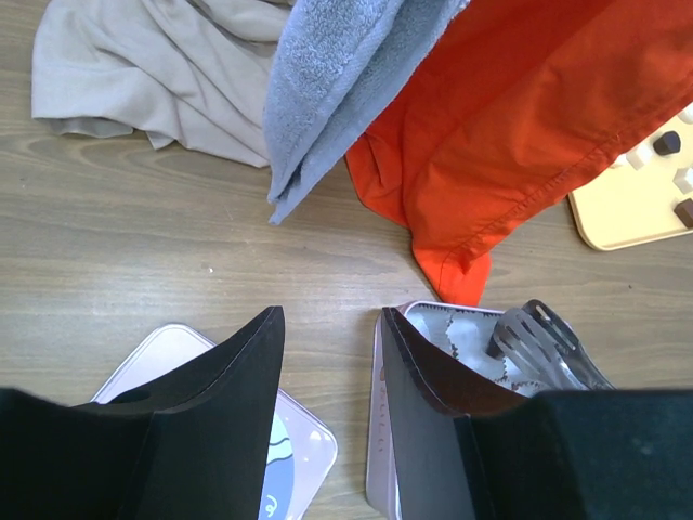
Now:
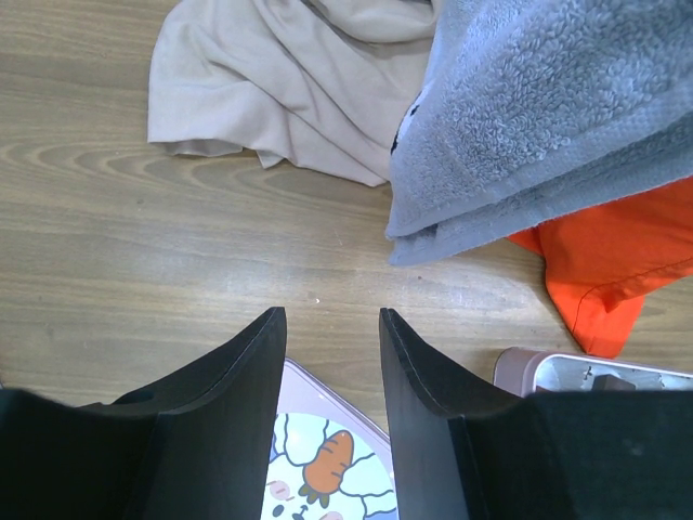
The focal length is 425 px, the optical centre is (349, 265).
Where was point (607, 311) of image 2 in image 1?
[464, 273]
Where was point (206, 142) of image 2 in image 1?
[94, 122]
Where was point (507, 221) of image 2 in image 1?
[339, 142]
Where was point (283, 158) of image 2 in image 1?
[173, 140]
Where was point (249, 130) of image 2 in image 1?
[139, 112]
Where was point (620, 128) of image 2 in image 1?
[371, 37]
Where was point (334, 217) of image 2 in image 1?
[224, 194]
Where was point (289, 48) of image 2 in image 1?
[176, 41]
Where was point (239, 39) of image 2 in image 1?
[127, 30]
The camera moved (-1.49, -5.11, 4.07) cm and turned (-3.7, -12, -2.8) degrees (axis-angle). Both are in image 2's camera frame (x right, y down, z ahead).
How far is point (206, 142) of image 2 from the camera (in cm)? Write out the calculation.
Same point in image 1: (94, 122)
Lens distortion: small
Without the rotation = (94, 122) rotated by (3.7, 12, 2.8) degrees = (206, 96)
Parallax in y = 96 - 142 = -46 px
Pixels from centre = 96 - 265 = -169 px
Depth = (focal length × move down - pixels from centre × move ahead) / parallax = (425 × (-5.11) - (-169) × 4.07) / (-46) = (-2171.75 - (-687.83)) / (-46) = -1483.92 / (-46) = 32.3 cm
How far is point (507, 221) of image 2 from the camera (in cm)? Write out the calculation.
Same point in image 1: (339, 142)
Lens distortion: small
Without the rotation = (339, 142) rotated by (3.7, 12, 2.8) degrees = (437, 111)
Parallax in y = 111 - 221 = -110 px
Pixels from centre = 111 - 265 = -154 px
Depth = (focal length × move down - pixels from centre × move ahead) / parallax = (425 × (-5.11) - (-154) × 4.07) / (-110) = (-2171.75 - (-626.78)) / (-110) = -1544.97 / (-110) = 14.0 cm
